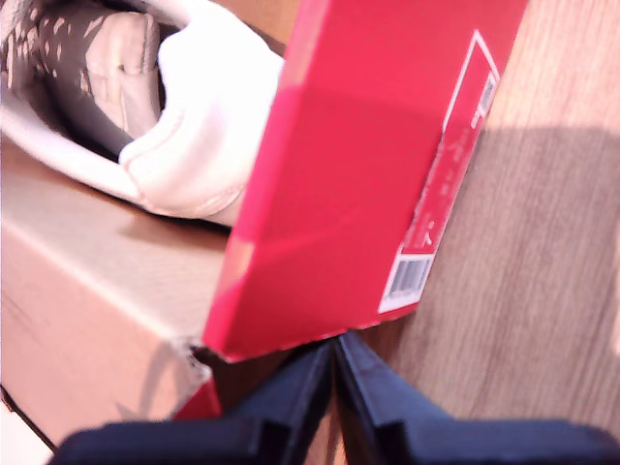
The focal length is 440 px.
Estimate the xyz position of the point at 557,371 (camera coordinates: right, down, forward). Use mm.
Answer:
(80, 44, 150)

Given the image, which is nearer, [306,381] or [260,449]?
[260,449]

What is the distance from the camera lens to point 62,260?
0.116 meters

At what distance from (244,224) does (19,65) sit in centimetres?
17.9

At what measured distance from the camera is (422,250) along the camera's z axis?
0.496 ft

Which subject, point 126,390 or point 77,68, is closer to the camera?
point 126,390

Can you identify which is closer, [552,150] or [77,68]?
[552,150]

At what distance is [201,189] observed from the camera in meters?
0.141

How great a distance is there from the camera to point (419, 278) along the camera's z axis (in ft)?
0.525

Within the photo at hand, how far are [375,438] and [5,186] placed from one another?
15.8 centimetres

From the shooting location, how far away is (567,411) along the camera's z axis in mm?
148

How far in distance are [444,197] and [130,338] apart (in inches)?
4.13

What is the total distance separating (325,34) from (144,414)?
0.294ft

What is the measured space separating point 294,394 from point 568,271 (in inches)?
4.33

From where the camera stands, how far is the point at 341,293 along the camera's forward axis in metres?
0.112

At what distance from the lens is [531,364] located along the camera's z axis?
0.154 meters

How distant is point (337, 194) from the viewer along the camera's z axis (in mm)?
96

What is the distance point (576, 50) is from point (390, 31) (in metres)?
0.097

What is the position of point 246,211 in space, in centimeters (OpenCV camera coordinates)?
(-1.4, -0.6, 8.2)

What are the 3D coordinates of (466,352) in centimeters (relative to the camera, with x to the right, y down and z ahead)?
(5.5, 4.2, 16.6)

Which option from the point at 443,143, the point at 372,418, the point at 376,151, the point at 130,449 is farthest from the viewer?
the point at 443,143

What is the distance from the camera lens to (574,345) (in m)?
0.148

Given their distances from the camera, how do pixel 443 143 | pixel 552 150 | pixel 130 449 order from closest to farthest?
pixel 130 449 < pixel 443 143 < pixel 552 150
